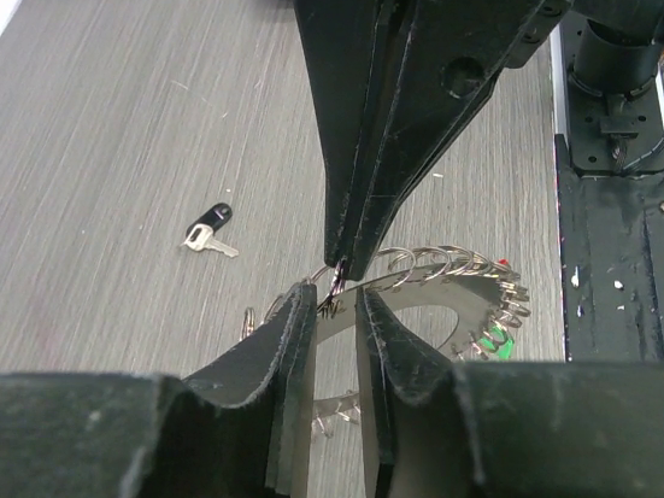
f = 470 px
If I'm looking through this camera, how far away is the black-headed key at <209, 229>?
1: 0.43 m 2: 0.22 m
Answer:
1
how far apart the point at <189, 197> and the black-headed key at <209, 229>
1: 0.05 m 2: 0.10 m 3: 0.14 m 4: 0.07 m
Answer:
1
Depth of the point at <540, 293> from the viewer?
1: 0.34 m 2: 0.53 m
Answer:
1
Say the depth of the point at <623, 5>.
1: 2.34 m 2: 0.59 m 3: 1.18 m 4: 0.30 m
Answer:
4
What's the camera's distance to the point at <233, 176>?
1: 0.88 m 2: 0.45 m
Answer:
2
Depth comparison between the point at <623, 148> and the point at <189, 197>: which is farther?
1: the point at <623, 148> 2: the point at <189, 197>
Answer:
2
